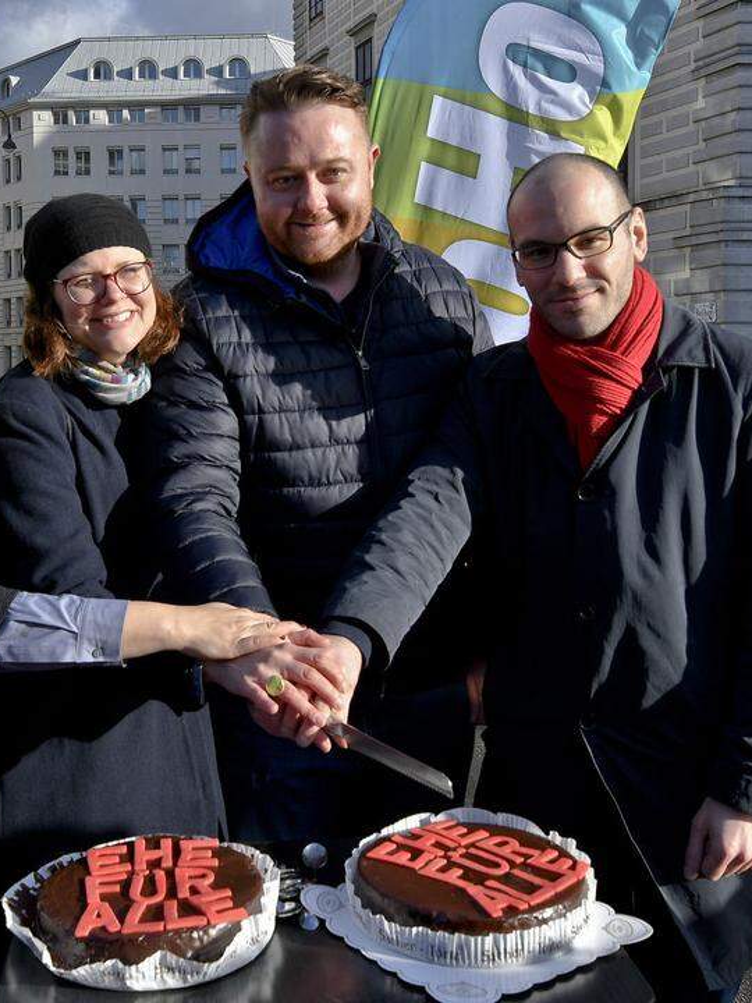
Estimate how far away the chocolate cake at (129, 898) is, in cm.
187.5
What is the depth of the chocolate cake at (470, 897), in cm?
191.7
